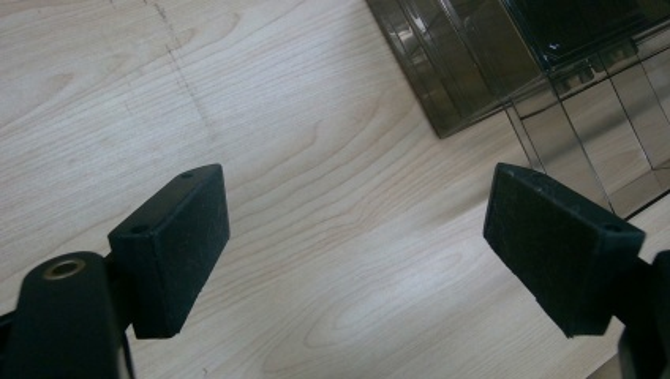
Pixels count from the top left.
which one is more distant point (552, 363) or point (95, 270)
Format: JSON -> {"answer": "point (552, 363)"}
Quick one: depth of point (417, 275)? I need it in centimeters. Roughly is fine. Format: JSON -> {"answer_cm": 24}
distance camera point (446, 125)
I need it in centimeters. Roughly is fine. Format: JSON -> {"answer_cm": 25}
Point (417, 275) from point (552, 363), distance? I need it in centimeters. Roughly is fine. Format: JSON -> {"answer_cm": 12}
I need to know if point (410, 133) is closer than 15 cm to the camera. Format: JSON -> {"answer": false}
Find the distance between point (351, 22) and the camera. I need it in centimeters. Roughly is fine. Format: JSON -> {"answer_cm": 27}
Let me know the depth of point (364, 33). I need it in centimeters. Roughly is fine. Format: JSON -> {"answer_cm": 27}
